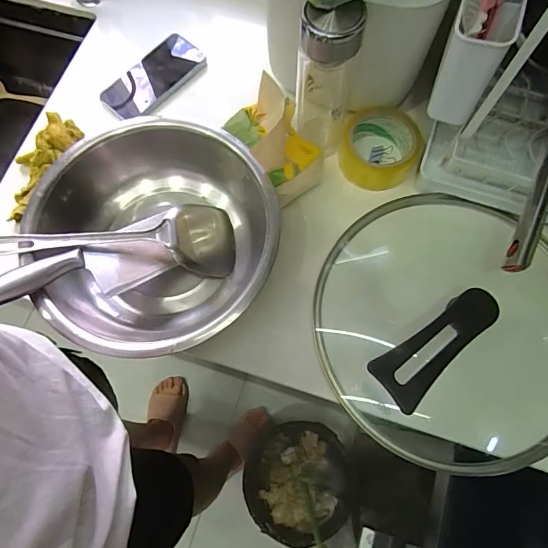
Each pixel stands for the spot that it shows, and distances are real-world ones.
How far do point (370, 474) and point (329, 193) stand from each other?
0.80 meters

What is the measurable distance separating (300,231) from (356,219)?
7.4 cm

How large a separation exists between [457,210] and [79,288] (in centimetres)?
48.2

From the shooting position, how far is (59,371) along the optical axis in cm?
35.3

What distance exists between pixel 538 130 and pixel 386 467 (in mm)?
830

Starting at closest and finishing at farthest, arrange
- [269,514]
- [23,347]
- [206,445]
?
[23,347]
[269,514]
[206,445]

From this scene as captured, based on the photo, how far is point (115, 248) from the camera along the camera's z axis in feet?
1.55

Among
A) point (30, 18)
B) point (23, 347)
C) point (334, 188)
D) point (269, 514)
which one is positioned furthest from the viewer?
point (269, 514)

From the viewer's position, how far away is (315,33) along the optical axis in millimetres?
391

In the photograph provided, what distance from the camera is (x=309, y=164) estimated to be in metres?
0.48

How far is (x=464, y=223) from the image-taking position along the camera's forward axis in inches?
21.57

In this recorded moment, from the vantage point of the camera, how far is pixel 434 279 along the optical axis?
592 millimetres

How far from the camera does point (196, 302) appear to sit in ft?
1.67

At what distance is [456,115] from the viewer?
0.43 meters

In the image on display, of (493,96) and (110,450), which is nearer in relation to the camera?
(110,450)

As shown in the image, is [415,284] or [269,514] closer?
[415,284]

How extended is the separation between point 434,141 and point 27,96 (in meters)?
0.87

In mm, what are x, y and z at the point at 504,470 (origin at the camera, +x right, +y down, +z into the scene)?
(249, 211, 437)

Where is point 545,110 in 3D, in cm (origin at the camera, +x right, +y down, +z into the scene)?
(36.6, -22.0, 54.6)

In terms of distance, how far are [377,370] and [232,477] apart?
104.1 centimetres

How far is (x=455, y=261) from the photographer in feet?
1.88

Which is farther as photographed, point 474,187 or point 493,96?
point 474,187

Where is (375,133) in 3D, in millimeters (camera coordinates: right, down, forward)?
(143, -198, 571)
